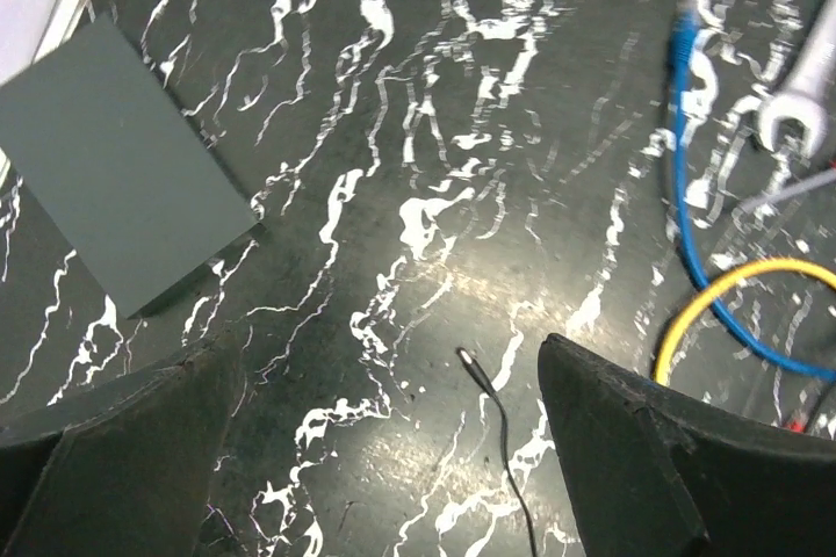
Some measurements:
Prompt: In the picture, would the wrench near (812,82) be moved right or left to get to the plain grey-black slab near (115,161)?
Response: Left

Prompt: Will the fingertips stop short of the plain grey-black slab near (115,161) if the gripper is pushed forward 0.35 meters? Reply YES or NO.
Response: NO

